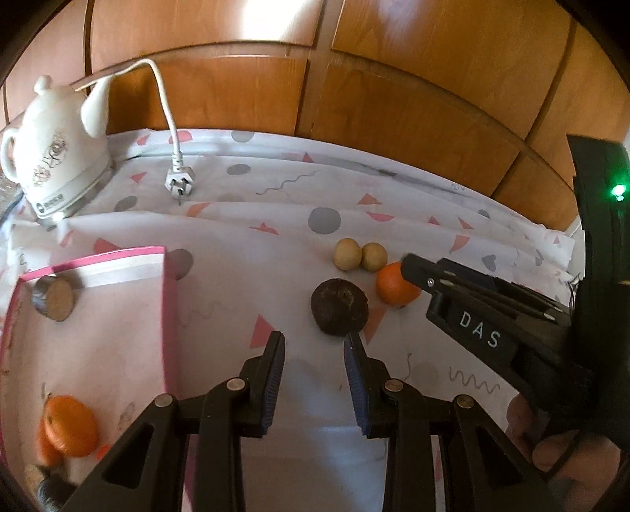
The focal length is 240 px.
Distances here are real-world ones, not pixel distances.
pixel (186, 364) to pixel (163, 253) dist - 7.6 cm
pixel (260, 243) to pixel (129, 154) dist - 28.5 cm
pixel (241, 389) to pixel (248, 170) dist - 26.2 cm
measured depth of pixel (248, 170) - 27.0 cm
